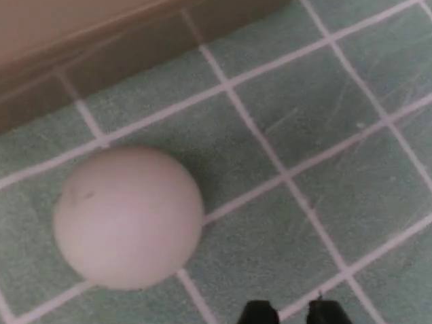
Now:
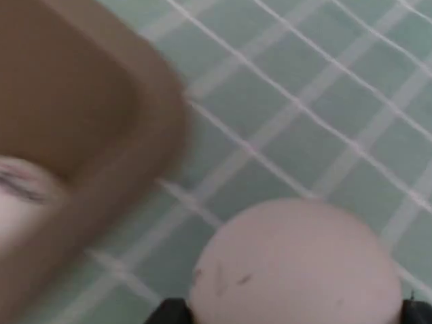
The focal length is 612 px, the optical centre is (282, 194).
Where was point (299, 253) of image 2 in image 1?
moved
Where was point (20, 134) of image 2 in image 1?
out of view
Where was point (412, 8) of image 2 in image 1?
out of view
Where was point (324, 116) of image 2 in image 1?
out of view
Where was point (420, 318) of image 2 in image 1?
on the gripper
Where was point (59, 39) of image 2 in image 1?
out of view
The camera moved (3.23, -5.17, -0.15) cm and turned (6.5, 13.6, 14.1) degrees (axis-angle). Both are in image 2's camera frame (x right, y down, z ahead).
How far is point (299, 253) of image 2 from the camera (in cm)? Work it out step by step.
Match in image 1: it moved, so can't triangulate
Estimated depth ≈ 10.7 cm
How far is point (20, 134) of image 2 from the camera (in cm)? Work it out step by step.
Match in image 1: out of view, so can't triangulate
Estimated depth ≈ 23.0 cm
